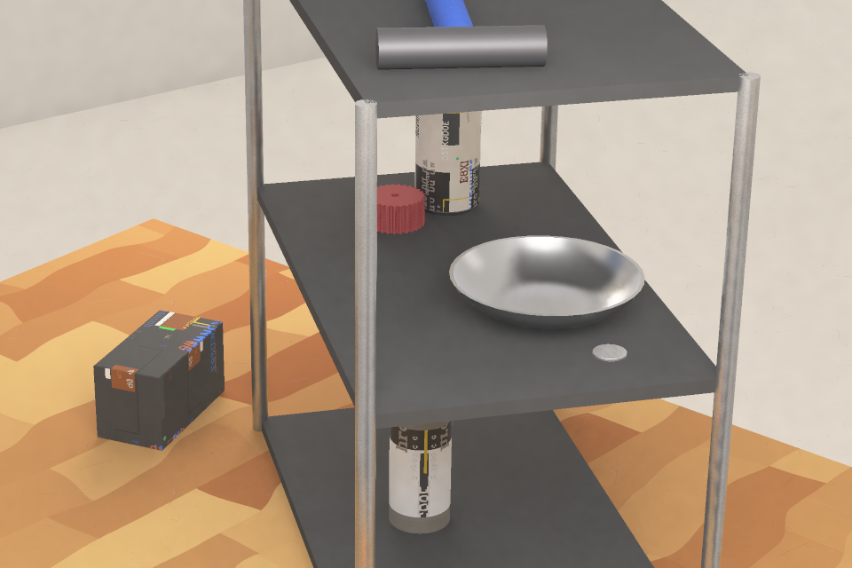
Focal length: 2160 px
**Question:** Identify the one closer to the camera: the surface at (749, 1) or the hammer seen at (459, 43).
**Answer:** hammer seen at (459, 43)

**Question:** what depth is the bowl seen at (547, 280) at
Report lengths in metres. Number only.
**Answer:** 1.6

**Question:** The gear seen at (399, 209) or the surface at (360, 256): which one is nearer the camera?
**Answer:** surface at (360, 256)

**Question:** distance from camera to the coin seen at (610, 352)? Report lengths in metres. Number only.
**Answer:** 1.5

